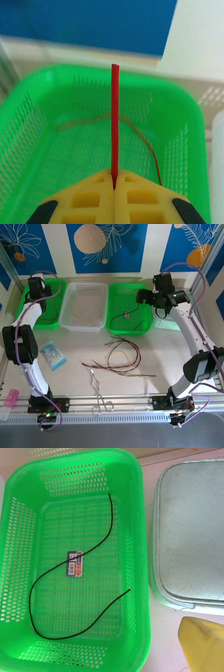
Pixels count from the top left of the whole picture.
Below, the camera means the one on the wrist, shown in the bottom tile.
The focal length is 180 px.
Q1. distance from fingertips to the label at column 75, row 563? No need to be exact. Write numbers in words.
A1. Twenty-nine centimetres.

